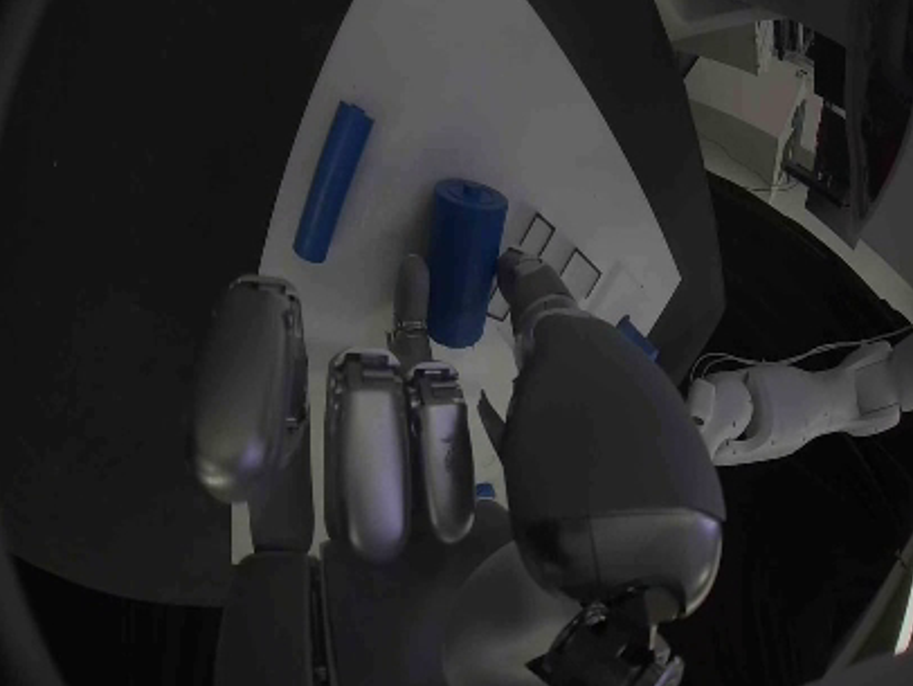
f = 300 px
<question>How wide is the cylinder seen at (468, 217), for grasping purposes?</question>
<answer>1.1 inches</answer>
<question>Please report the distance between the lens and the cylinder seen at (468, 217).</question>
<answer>4.5 inches</answer>
